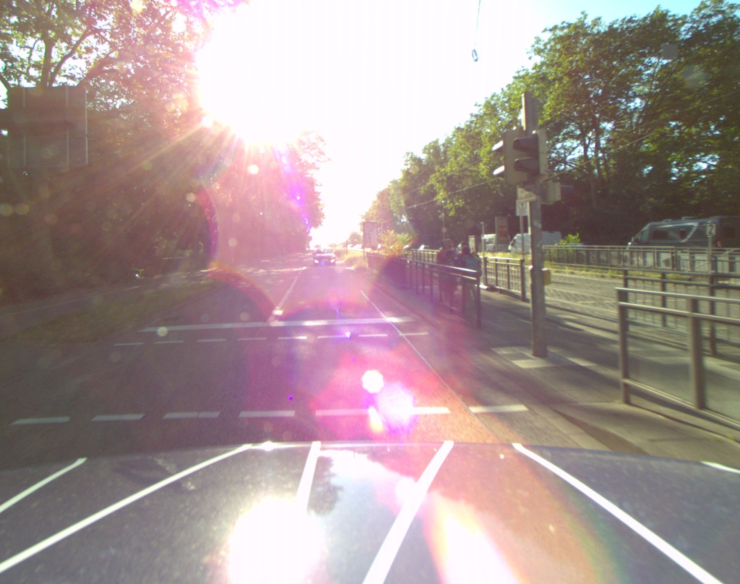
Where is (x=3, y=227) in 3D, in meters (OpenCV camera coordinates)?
(-13.80, -2.33, 12.72)

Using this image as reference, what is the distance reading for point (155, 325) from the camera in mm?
8776

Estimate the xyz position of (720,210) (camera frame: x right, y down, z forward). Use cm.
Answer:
(2621, -645, 3335)

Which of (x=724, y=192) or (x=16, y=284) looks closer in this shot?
(x=16, y=284)

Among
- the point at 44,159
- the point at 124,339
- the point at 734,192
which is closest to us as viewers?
the point at 124,339

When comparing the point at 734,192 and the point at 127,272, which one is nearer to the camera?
the point at 127,272

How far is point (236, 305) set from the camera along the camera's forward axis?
11463 mm

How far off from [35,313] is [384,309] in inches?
370

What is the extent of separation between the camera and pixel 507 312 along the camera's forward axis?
32.4 feet

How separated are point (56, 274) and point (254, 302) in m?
7.24

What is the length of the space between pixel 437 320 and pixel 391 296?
13.1 feet

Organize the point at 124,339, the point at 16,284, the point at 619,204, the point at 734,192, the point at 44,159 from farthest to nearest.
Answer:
the point at 619,204, the point at 734,192, the point at 16,284, the point at 44,159, the point at 124,339

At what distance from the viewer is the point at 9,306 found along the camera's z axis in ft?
33.8

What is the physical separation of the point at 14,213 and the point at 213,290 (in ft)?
27.1

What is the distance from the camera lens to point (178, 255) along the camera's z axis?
2624 cm

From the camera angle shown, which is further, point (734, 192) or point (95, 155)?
point (734, 192)

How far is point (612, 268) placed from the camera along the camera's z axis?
56.9 feet

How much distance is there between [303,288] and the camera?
1537 cm

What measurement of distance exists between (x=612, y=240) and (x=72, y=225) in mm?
40208

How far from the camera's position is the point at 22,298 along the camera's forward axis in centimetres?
1099

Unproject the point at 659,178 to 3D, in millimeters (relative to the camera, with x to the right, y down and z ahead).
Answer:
(20244, -8239, 30241)

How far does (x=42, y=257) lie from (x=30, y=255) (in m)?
0.55

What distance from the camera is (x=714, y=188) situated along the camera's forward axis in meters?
29.4
